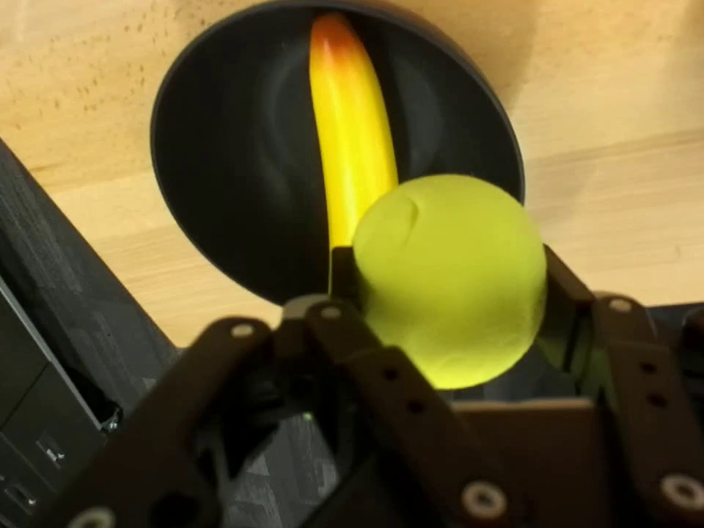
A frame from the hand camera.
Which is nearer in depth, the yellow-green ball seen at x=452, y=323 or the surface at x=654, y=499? surface at x=654, y=499
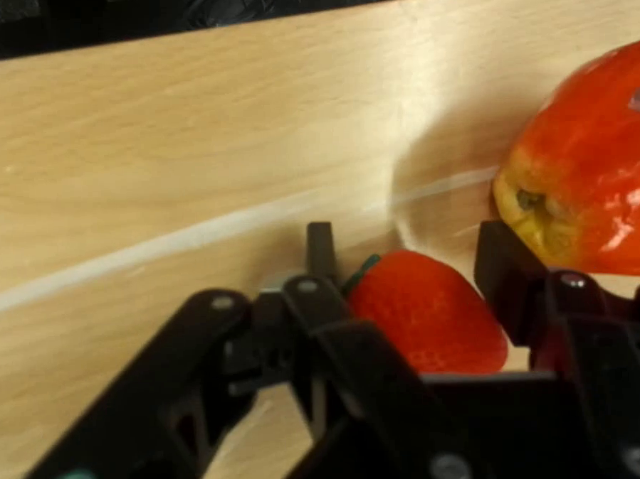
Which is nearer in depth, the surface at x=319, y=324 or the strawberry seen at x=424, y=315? surface at x=319, y=324
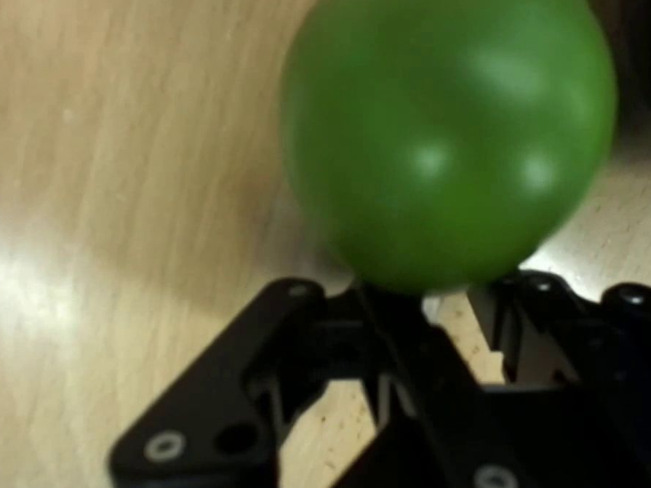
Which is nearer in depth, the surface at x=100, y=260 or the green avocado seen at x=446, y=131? green avocado seen at x=446, y=131
